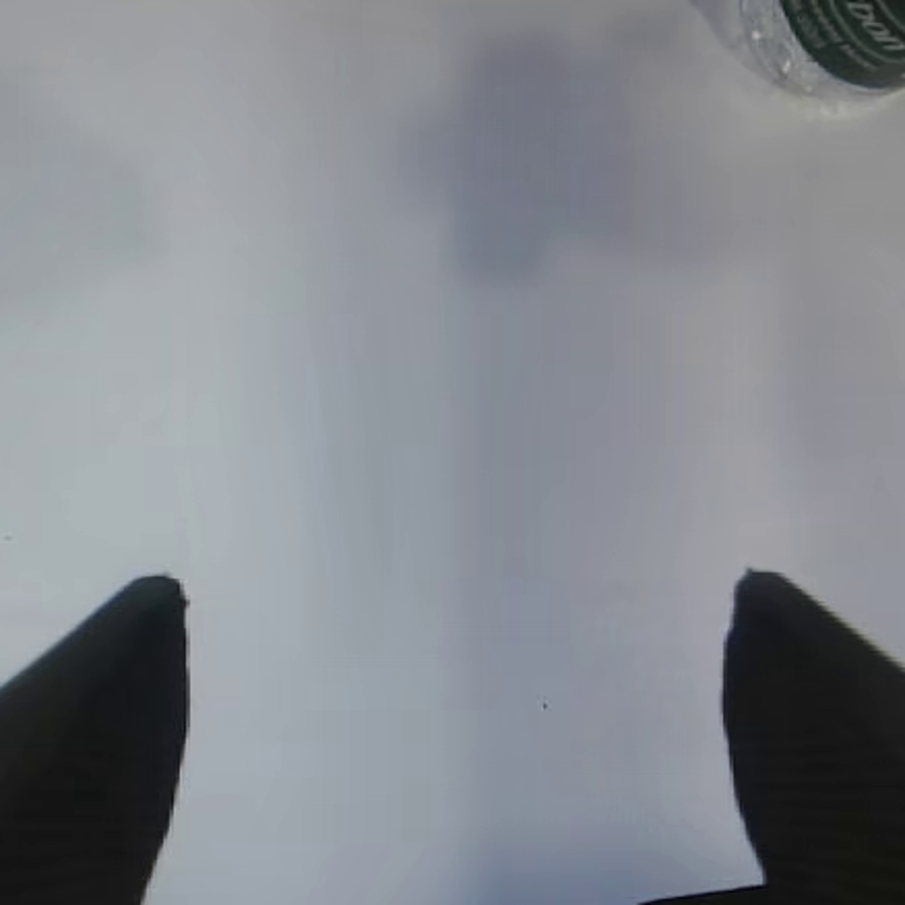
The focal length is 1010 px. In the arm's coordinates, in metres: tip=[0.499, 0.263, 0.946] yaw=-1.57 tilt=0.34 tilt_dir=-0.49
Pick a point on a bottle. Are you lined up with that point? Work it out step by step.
Bottle: pixel (903, 1)
Going straight down, the gripper lands at: (356, 455)
Error right in the picture: about 0.112 m
Error up in the picture: about 0.106 m
Picture right, in the arm's axes = (cos(yaw), sin(yaw)) = (cos(-1.57), sin(-1.57)) = (0.001, -1.000)
Picture up, in the arm's axes = (-sin(yaw), cos(yaw)) = (1.000, 0.001)
Move = error right * picture right + error up * picture up = 0.112 * (0.001, -1.000) + 0.106 * (1.000, 0.001) = (0.106, -0.112) m
Target = tip + move = (0.499, 0.263) + (0.106, -0.112) = (0.605, 0.151) m
Length of the move = sqrt(0.106^2 + (-0.112)^2) = 0.154 m
Lined up (within 0.02 m)? 0.154 >= 0.02, so no
